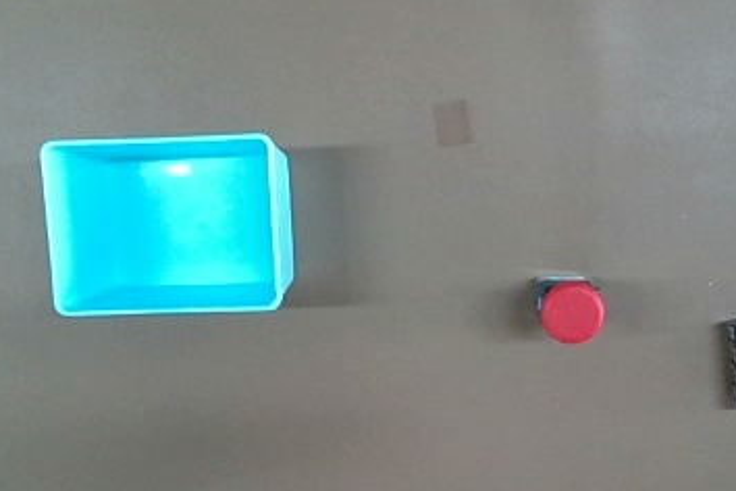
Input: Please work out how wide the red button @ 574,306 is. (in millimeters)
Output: 38
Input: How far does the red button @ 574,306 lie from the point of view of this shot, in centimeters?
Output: 49.1
